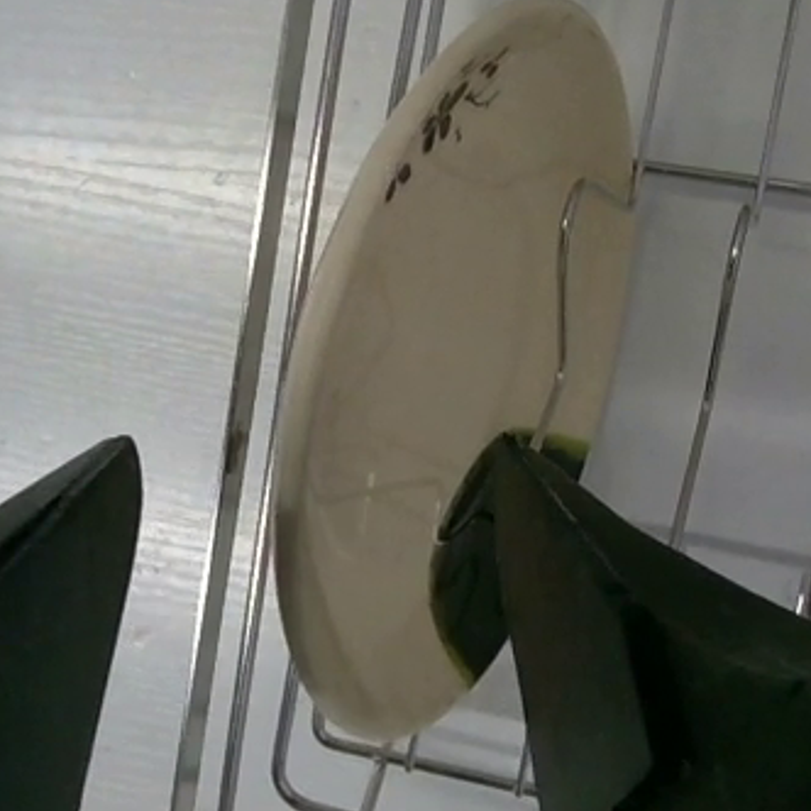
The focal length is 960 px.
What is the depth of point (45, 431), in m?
0.306
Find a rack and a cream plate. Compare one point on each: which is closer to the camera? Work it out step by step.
Rack: at (482, 778), depth ≈ 28.6 cm
Cream plate: at (352, 504), depth ≈ 16.5 cm
Depths: 16.5 < 28.6
Closer: cream plate
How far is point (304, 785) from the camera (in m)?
0.298
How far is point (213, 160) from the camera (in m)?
0.289
